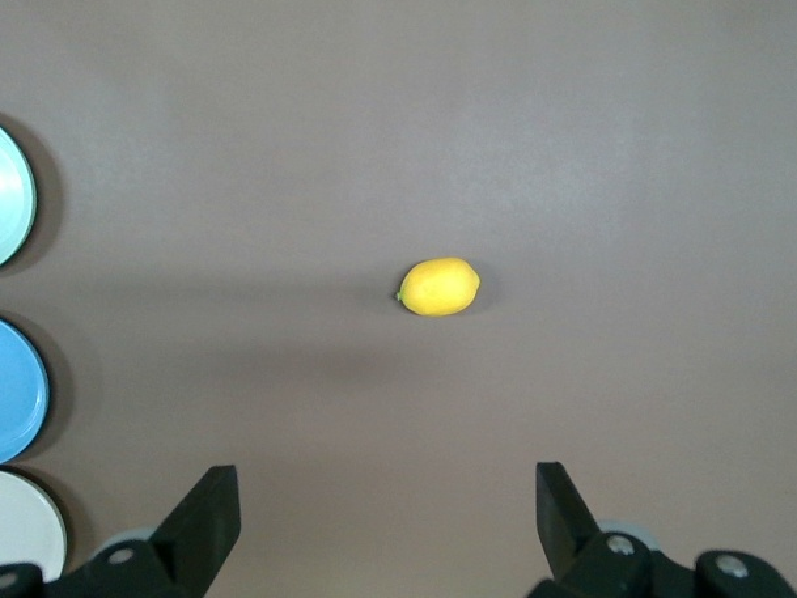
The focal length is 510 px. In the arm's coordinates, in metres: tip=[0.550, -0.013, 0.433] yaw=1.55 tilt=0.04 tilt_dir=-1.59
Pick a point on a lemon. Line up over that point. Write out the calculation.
Lemon: pixel (440, 287)
Going straight down, the gripper lands at: (423, 300)
Gap right in the picture ~ 0.018 m
Gap up in the picture ~ 0.015 m
Picture right, in the arm's axes = (cos(yaw), sin(yaw)) = (cos(1.55), sin(1.55)) = (0.021, 1.000)
Picture up, in the arm's axes = (-sin(yaw), cos(yaw)) = (-1.000, 0.021)
Move = gap right * picture right + gap up * picture up = 0.018 * (0.021, 1.000) + 0.015 * (-1.000, 0.021) = (-0.015, 0.018) m
New position = tip + move = (0.550, -0.013) + (-0.015, 0.018) = (0.535, 0.005) m
Length of the move = sqrt((-0.015)**2 + 0.018**2) = 0.023 m
Lined up already (within 0.02 m)? 0.023 >= 0.02, so no
